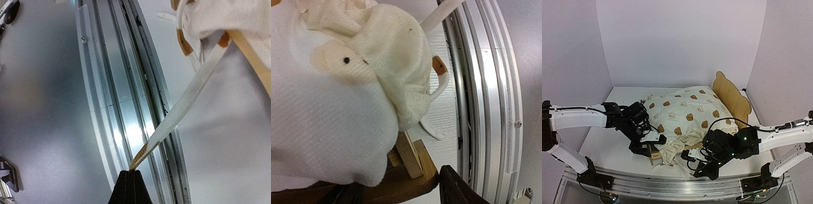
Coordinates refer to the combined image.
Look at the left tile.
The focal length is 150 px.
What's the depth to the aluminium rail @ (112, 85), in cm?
20.6cm
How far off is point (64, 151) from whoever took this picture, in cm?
22.8cm
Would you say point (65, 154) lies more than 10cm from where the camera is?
Yes
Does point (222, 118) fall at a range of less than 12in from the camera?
Yes
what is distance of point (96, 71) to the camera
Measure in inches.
8.4in
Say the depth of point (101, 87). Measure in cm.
20.8cm
